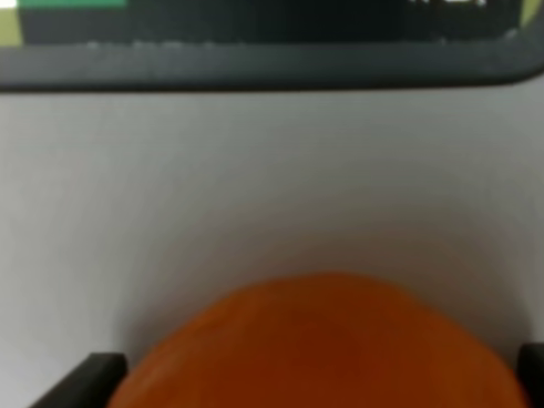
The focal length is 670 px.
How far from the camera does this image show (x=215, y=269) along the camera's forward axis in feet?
0.43

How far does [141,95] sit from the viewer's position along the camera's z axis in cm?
12.1

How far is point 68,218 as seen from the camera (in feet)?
0.42

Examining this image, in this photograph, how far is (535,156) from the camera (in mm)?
124

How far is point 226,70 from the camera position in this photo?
0.12 m

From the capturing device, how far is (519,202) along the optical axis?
0.13m

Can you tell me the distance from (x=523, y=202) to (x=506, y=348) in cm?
3.0

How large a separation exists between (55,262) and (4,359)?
23mm

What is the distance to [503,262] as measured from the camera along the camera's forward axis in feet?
0.42

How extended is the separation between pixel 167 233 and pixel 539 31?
0.249 feet

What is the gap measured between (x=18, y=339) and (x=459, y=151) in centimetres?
9.3

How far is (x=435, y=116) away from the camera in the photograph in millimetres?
122

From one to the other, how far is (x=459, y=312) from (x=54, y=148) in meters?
0.08

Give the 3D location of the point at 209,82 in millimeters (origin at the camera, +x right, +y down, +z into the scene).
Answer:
(-11, -21, 117)

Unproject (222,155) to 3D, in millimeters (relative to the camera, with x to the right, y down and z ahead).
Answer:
(-9, -9, 124)

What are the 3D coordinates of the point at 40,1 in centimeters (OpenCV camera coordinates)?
(-3.8, -3.3, 11.4)

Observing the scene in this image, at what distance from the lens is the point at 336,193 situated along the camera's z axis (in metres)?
0.13

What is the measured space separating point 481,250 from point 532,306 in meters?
0.02
